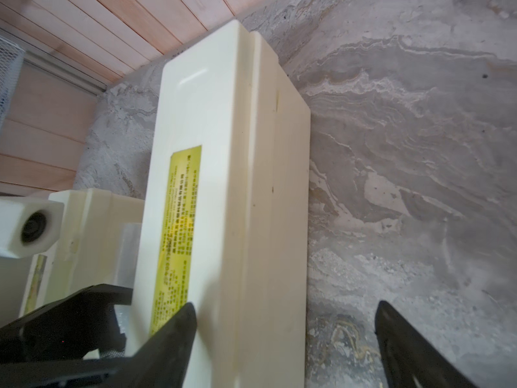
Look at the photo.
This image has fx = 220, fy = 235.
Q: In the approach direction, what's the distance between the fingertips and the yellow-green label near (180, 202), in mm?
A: About 45 mm
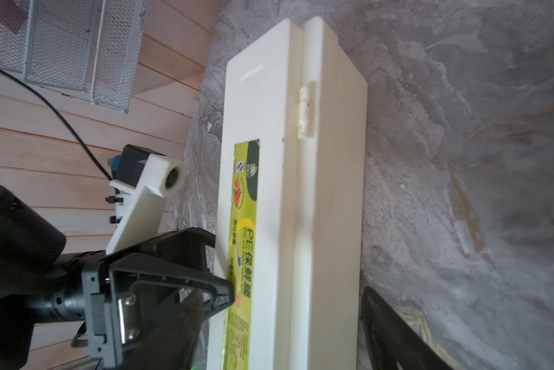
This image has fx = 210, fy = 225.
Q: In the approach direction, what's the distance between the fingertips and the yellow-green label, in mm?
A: About 72 mm
